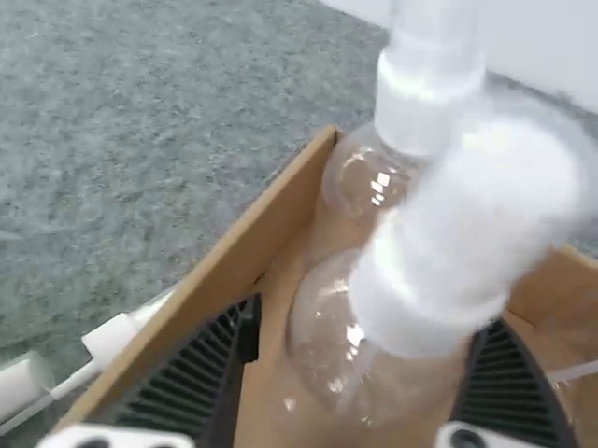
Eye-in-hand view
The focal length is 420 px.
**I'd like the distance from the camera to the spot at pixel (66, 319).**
20.4 cm

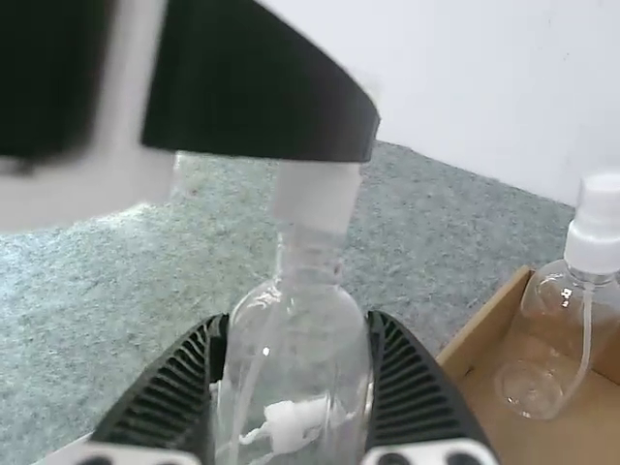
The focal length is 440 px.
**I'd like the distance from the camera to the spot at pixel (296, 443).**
12.8 cm

